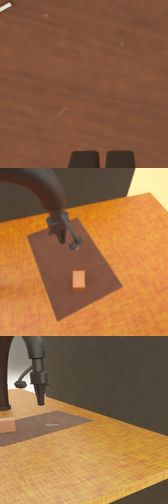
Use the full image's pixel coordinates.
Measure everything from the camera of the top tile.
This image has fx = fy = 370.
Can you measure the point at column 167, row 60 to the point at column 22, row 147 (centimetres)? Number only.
10.5
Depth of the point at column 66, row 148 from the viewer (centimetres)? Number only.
23.4
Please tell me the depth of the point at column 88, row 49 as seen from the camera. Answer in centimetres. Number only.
19.5
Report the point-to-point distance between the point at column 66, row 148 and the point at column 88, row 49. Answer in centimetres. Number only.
7.0
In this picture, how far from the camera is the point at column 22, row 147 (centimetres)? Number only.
23.7
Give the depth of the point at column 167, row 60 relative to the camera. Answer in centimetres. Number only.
19.4
